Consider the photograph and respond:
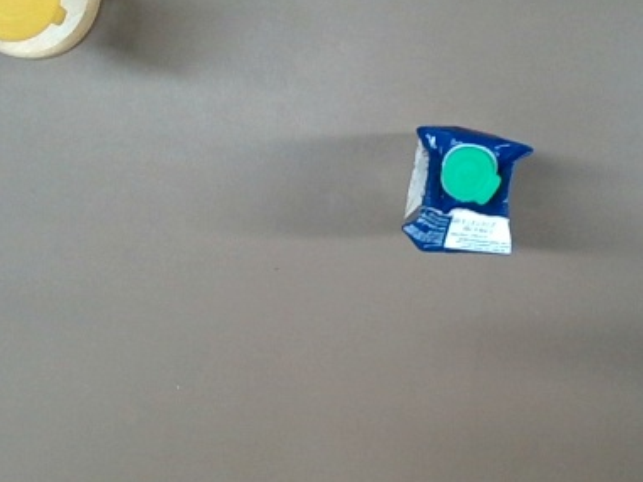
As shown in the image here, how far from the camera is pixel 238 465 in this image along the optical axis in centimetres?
64.7

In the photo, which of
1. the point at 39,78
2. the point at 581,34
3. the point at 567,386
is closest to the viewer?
the point at 581,34

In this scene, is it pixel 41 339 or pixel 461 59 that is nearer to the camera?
pixel 461 59

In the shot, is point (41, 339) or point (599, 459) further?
point (41, 339)

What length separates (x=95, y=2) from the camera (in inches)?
23.53

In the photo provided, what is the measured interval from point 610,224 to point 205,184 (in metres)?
0.364

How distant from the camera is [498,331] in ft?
1.924

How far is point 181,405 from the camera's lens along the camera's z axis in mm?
648

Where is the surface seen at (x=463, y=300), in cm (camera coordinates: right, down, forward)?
(13.0, 5.5, 58.8)

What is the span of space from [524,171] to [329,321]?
22.2 cm

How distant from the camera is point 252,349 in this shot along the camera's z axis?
627 millimetres

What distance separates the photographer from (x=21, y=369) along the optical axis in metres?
0.669

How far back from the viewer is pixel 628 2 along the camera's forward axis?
532 mm

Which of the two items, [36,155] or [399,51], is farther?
[36,155]

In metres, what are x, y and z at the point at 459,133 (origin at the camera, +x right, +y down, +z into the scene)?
(0.083, -0.063, 0.389)

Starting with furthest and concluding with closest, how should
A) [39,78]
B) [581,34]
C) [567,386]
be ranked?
[39,78]
[567,386]
[581,34]

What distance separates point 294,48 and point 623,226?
0.326 metres

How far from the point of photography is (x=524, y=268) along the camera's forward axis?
575mm

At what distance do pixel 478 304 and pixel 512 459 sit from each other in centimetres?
15.8

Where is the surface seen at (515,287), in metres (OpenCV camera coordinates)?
(0.176, 0.042, 0.578)

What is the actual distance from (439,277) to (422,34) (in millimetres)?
210

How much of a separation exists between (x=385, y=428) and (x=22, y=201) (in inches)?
15.92

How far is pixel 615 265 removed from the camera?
0.561m
